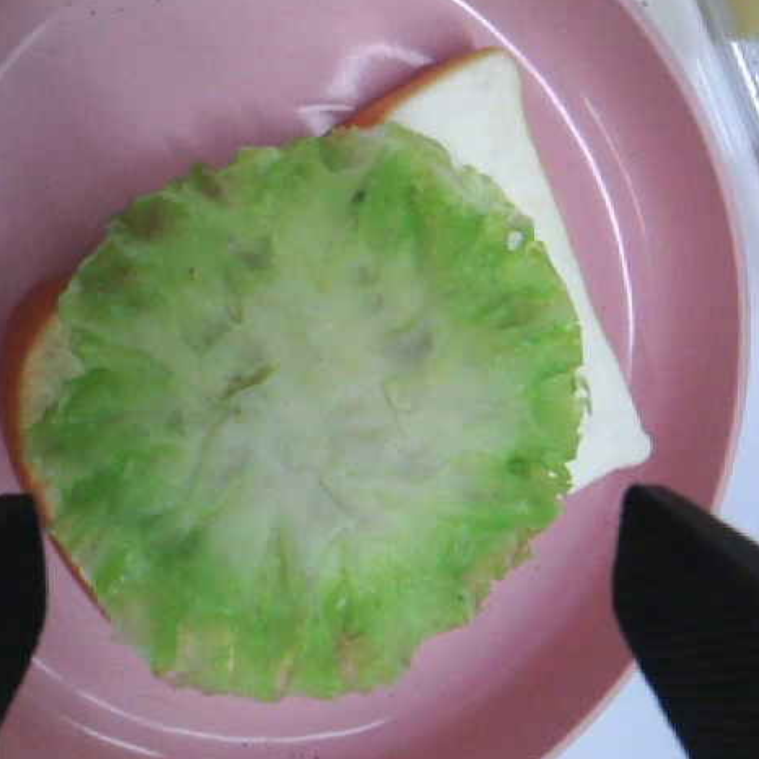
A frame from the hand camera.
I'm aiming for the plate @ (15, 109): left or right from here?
Left
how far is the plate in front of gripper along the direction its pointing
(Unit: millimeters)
59 mm
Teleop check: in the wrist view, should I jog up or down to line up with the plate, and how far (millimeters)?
Up 58 mm
